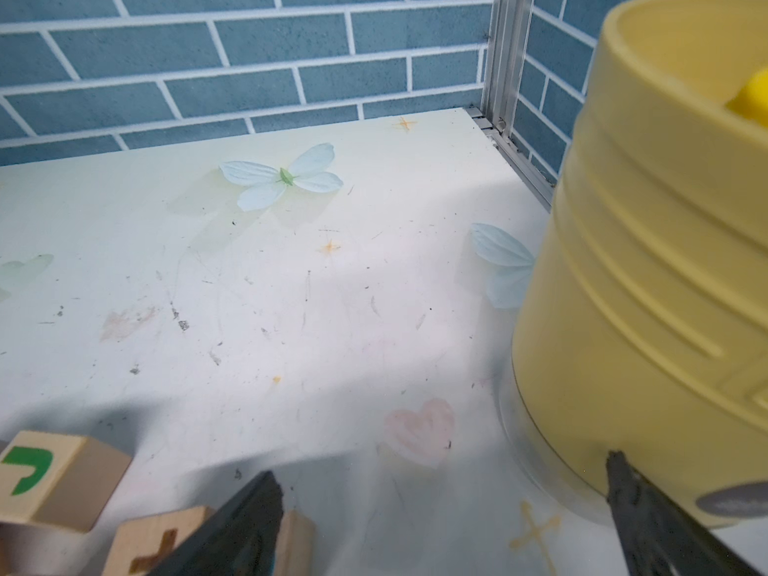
Determine the vertical component, in the gripper camera image, of the pale wooden block at pixel (297, 529)'s offset from the gripper's pointing line. Report lengths in cm.
4.5 down

teleop check: sideways distance from claw to the pale wooden block at pixel (297, 529) in cm?
5.6 left

Give me the range from the camera to the pale wooden block at pixel (297, 529). Report lengths in cm.
12.5

